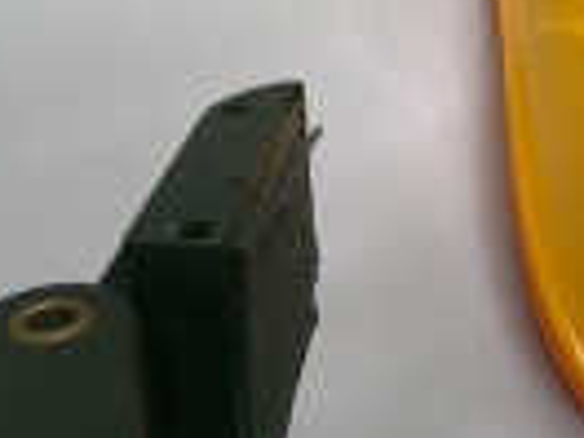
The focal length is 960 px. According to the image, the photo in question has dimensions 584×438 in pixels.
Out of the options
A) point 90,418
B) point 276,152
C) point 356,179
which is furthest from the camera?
point 356,179

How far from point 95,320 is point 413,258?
10.4 cm

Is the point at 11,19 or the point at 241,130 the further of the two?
the point at 11,19

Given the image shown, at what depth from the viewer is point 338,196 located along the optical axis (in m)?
0.178

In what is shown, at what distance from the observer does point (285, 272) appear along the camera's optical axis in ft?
0.304

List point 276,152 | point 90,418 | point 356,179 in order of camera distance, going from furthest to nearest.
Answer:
point 356,179 → point 276,152 → point 90,418

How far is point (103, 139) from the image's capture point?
17.5 cm

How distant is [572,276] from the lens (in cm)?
16.4

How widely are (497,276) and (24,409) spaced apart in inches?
4.76

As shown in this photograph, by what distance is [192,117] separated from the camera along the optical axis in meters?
0.181

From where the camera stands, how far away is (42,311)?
0.261 feet

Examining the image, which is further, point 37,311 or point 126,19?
point 126,19

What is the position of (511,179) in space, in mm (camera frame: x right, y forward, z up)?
(44, 188, 8)

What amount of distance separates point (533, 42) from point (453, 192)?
1.34 inches

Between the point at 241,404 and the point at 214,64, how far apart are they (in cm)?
11.5

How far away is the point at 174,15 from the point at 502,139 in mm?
70

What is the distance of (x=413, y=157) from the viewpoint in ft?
0.613

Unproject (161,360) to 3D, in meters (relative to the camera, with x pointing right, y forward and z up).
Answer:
(-0.010, 0.083, -0.012)

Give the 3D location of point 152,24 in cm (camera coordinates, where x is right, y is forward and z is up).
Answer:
(-2.6, 19.0, 3.8)

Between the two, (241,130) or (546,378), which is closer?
(241,130)

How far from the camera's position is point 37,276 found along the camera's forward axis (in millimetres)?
159

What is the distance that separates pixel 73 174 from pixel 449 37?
0.086 metres

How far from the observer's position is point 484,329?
17.0 cm
